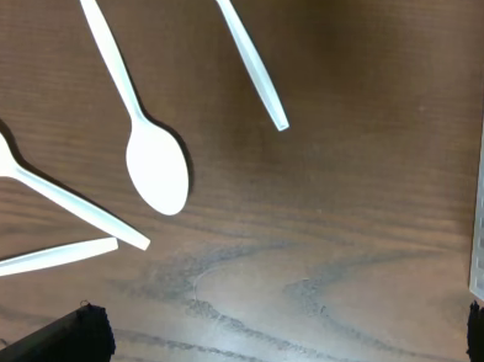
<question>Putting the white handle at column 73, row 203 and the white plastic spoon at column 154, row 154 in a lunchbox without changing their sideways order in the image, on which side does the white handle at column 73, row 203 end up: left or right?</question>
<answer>left</answer>
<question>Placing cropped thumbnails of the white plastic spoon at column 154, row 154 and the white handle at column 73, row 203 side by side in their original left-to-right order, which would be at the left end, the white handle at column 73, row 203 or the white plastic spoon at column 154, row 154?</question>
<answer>the white handle</answer>
